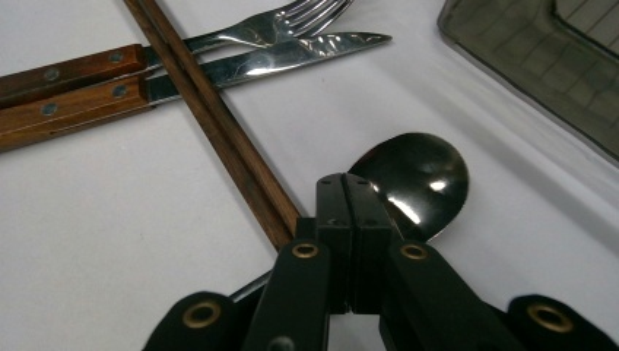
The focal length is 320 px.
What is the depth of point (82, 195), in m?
0.121
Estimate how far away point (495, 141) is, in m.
0.124
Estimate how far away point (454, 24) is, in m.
0.132
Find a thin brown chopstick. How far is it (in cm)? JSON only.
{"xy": [276, 228], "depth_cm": 9.5}
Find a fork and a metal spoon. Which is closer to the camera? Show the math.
Fork: pixel (301, 18), depth ≈ 14.3 cm
Metal spoon: pixel (413, 167), depth ≈ 10.1 cm
Compare the depths: 10.1 < 14.3
Answer: metal spoon
